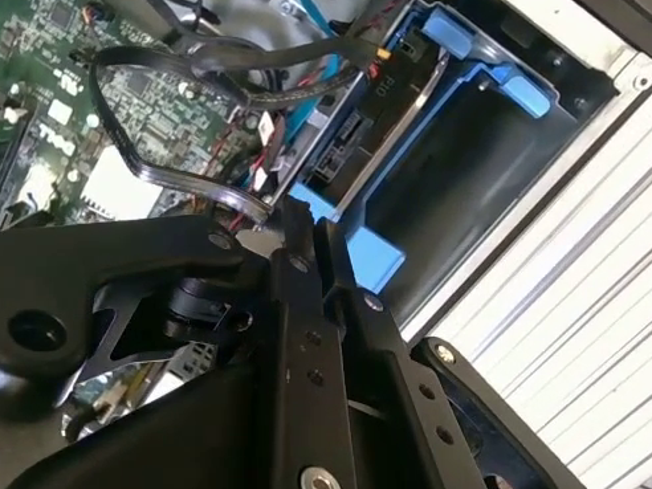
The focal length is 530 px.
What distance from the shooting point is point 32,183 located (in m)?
0.347

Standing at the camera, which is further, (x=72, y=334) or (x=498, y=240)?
(x=498, y=240)

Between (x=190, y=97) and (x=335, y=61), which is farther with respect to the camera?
(x=190, y=97)

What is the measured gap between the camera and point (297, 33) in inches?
12.23

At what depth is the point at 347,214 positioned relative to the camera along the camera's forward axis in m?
0.207

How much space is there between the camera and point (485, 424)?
0.105m

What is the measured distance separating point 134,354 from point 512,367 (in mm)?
344

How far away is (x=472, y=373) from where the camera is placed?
0.116 meters

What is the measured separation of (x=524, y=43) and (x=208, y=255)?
0.126m

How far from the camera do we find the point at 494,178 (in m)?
0.221

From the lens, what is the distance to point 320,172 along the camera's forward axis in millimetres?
197

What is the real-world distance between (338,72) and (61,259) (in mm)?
149

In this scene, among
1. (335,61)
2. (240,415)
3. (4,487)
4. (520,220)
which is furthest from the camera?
(335,61)

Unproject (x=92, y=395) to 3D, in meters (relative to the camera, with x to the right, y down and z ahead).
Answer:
(-0.180, 0.117, 0.390)

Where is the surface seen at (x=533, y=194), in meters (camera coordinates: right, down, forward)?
(0.068, -0.017, 0.179)

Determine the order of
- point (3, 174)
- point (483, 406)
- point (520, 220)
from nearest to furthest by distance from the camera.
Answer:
point (483, 406) < point (520, 220) < point (3, 174)

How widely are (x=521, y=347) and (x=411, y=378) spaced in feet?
1.054

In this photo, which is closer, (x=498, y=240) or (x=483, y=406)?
(x=483, y=406)

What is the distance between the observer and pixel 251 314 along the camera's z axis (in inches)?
4.40

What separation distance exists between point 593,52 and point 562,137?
3.1 cm

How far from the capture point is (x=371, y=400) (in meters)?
0.097

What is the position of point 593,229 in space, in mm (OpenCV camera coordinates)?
(172, -9, 351)

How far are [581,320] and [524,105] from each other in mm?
248
